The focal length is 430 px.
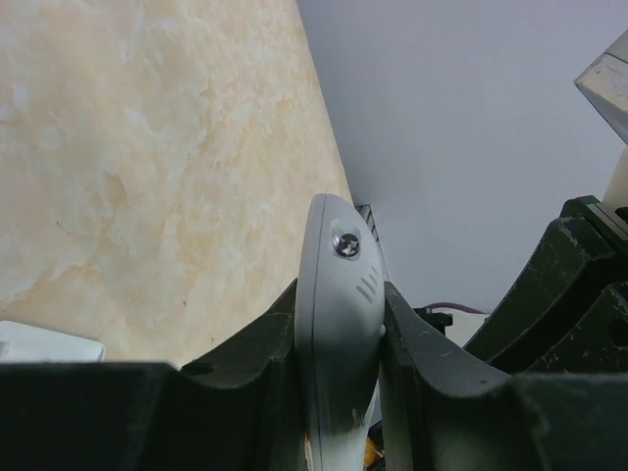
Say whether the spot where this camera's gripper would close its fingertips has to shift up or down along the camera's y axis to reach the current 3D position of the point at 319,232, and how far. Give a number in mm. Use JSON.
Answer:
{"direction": "up", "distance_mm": 20}

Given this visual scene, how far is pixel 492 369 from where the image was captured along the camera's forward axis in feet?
0.241

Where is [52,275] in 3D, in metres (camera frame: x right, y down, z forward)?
(-0.129, 0.020, 0.218)

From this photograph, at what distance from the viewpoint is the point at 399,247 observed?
0.821 meters

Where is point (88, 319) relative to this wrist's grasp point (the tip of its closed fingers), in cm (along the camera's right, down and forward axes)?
(-13.0, 2.5, 8.4)

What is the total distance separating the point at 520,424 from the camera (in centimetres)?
3.4

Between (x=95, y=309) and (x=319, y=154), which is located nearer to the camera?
(x=95, y=309)

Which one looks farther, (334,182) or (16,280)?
(334,182)

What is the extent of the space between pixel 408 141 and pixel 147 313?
21.48 inches

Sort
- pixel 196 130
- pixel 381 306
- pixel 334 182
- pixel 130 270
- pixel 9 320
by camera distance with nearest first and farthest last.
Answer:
pixel 381 306, pixel 9 320, pixel 130 270, pixel 196 130, pixel 334 182

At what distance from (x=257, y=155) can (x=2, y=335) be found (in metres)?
0.276

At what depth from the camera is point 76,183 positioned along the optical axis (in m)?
0.235

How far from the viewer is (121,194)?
0.263 metres

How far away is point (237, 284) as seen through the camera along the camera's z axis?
36.8 centimetres

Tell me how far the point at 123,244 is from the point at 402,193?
0.574m

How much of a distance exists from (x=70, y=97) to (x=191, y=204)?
0.108 meters

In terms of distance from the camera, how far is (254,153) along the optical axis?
0.420 meters

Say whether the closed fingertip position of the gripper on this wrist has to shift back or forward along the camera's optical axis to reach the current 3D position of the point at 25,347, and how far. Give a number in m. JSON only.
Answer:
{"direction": "forward", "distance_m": 0.049}

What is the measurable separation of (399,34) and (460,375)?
642 millimetres

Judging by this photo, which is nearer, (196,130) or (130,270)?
(130,270)

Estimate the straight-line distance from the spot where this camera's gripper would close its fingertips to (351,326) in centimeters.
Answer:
4.9

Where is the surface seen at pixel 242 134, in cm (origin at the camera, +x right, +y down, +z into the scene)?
(-6.6, -9.4, 40.3)

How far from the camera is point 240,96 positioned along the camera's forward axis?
409mm

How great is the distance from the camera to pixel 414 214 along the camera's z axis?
0.774m

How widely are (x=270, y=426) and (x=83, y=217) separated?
0.215 m

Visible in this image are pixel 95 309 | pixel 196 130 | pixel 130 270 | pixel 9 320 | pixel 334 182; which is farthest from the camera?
pixel 334 182

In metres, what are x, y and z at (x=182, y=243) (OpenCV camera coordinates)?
(-0.093, 0.006, 0.308)
